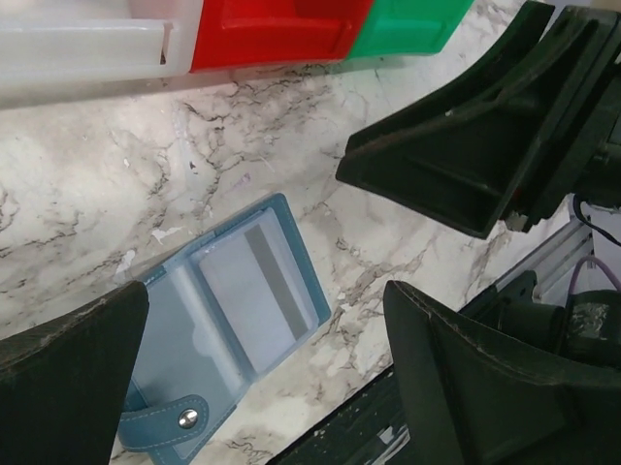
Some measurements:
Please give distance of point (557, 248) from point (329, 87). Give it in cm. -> The 3D distance between point (557, 248) and point (329, 87) comes to 47.2 cm.
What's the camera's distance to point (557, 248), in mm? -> The estimated depth of point (557, 248) from the camera is 622 mm.
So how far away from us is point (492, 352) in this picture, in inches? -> The camera is separated from point (492, 352) by 3.3 in.
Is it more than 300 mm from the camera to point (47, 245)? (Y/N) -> N
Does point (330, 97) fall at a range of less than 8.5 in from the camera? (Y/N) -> N
